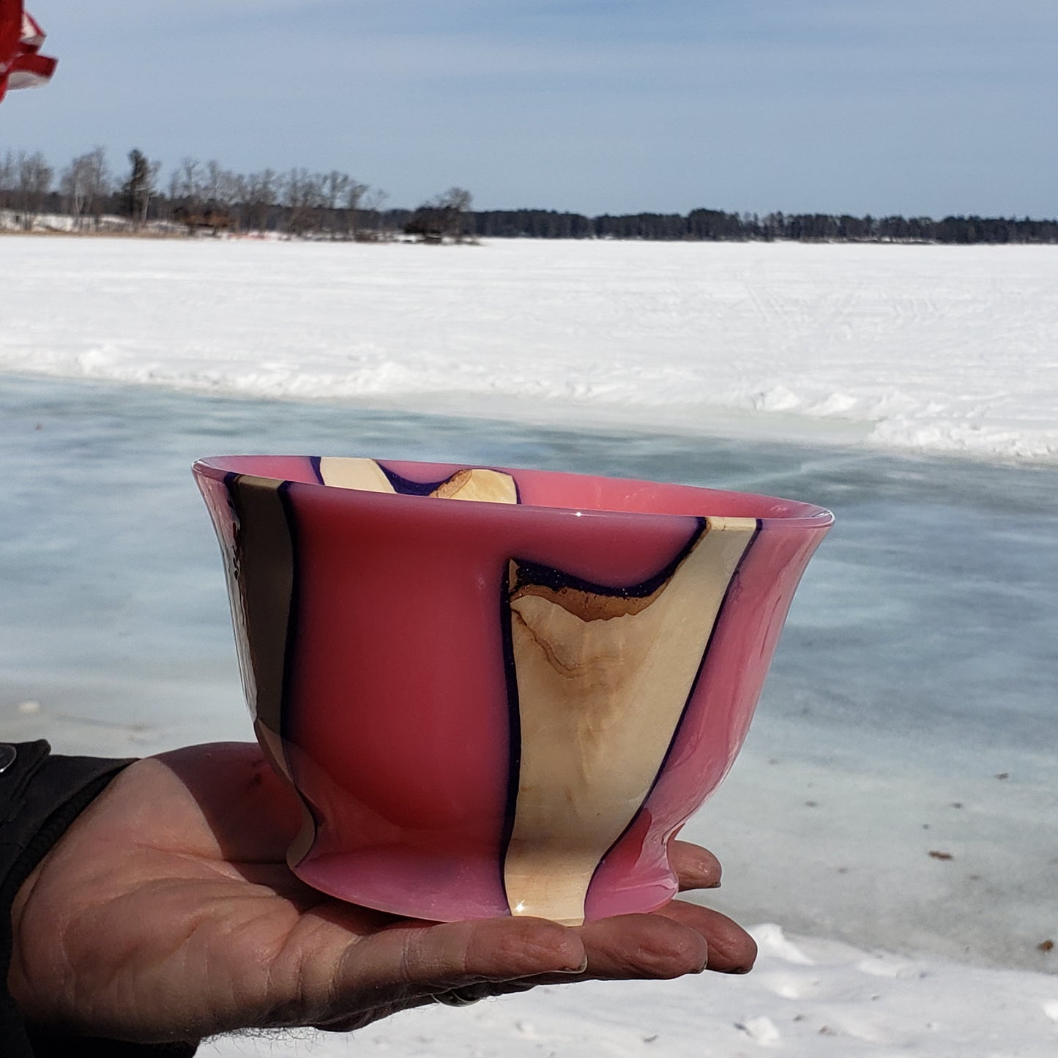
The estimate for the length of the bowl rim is 0.159 meters.
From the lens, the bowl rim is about 0.475 meters away.
